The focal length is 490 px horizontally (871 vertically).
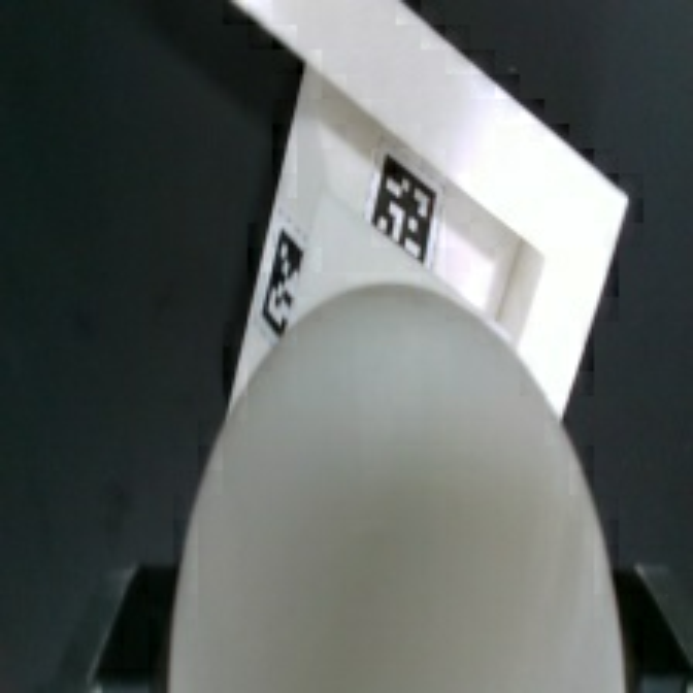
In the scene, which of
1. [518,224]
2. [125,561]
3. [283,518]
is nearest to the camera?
[283,518]

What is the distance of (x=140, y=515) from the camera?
20.7 cm

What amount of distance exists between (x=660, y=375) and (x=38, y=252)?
24.8cm

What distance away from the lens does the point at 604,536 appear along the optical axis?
20.9 centimetres

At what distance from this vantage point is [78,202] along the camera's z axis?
0.620 ft

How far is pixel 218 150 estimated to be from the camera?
18.6 centimetres

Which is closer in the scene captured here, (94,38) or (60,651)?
(94,38)

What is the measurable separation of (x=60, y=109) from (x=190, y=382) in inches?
2.93

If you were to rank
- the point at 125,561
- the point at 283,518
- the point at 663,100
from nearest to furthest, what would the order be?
the point at 283,518 → the point at 663,100 → the point at 125,561

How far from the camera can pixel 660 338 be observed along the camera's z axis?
19.6 centimetres

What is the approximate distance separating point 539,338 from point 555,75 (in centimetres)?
5.9

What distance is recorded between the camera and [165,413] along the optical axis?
20.1 cm

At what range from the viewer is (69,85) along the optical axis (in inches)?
7.19

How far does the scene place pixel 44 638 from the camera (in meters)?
0.215

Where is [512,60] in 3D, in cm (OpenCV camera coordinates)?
(5.9, -5.8, 18.1)

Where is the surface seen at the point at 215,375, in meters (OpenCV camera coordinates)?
(-0.056, 0.008, 0.199)

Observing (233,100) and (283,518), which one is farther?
(233,100)

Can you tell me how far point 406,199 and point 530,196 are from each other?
4.1 cm

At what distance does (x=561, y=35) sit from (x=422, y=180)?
0.198 ft

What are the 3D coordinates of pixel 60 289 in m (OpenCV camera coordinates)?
(-0.115, -0.012, 0.194)

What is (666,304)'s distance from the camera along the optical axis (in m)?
0.194

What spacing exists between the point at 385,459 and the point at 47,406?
0.185 meters

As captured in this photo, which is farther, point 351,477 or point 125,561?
point 125,561
